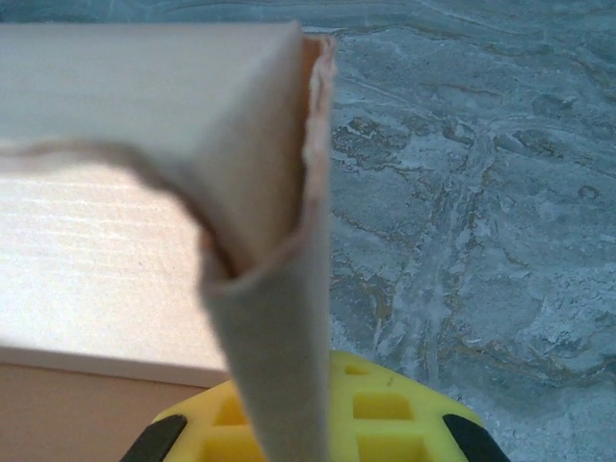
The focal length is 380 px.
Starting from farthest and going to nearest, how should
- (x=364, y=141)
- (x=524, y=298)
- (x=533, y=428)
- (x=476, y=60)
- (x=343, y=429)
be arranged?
(x=476, y=60)
(x=364, y=141)
(x=524, y=298)
(x=533, y=428)
(x=343, y=429)

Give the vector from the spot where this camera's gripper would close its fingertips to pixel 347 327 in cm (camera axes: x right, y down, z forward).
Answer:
(2.5, 3.0, 16.3)

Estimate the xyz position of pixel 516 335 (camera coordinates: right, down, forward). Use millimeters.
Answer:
(139, 70, 250)

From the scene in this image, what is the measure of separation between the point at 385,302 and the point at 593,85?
25.3cm

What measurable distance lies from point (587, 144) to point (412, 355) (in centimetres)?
21.6

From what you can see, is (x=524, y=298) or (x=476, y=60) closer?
(x=524, y=298)

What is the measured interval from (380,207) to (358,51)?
0.15 meters

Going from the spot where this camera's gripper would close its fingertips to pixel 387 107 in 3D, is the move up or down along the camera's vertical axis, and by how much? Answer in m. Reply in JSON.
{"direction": "up", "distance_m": 0.137}

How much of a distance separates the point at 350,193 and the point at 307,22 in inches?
6.80

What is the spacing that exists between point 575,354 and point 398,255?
0.428ft

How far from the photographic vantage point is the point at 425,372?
0.24 metres

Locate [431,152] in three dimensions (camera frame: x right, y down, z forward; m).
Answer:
(0.096, -0.062, 0.294)

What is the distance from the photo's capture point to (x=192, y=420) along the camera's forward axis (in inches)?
2.47

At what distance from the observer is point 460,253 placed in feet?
0.88

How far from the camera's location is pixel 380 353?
25.0 cm

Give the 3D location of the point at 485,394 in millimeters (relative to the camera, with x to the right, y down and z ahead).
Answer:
(113, 105, 240)

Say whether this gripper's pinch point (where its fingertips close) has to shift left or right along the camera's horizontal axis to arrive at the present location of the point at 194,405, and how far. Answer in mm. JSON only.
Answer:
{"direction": "left", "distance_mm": 22}

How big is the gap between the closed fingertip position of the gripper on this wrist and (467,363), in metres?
0.19

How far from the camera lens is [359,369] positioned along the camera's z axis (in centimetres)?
8.2

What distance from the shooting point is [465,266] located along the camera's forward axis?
26.6cm

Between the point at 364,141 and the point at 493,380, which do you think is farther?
the point at 364,141

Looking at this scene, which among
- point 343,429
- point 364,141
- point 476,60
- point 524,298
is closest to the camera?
point 343,429

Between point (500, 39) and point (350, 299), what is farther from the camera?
point (500, 39)

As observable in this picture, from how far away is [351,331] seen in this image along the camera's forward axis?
25.5 centimetres

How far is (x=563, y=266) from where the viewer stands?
0.863 ft

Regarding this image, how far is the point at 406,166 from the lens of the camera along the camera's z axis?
291 mm

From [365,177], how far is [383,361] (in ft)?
0.44
